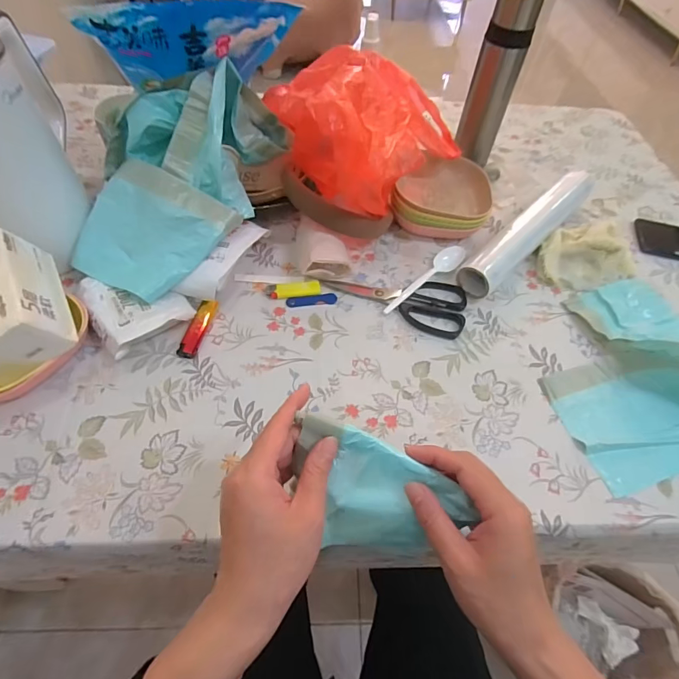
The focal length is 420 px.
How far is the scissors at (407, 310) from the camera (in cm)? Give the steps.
Edges: (318, 279), (464, 315)
True size across the line of sight ≈ 19.3 cm
Apparent size = √((464 - 318)² + (315 - 279)²) = 150 px
Distance from the camera = focal length × true size / apparent size = 420 × 19.3 / 150 = 54.0 cm
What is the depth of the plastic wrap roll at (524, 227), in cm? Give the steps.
Edges: (463, 290), (590, 176)
True size across the line of sight ≈ 24.1 cm
Apparent size = √((590 - 463)² + (290 - 176)²) = 171 px
Distance from the camera = focal length × true size / apparent size = 420 × 24.1 / 171 = 59.2 cm
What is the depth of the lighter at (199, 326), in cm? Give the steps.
Edges: (212, 300), (183, 358)
True size across the line of sight ≈ 7.4 cm
Apparent size = √((212 - 183)² + (358 - 300)²) = 65 px
Distance from the camera = focal length × true size / apparent size = 420 × 7.4 / 65 = 47.8 cm
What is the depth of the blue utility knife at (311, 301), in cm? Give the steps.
Edges: (285, 302), (337, 298)
True size across the line of sight ≈ 6.5 cm
Apparent size = √((337 - 285)² + (302 - 298)²) = 52 px
Distance from the camera = focal length × true size / apparent size = 420 × 6.5 / 52 = 52.5 cm
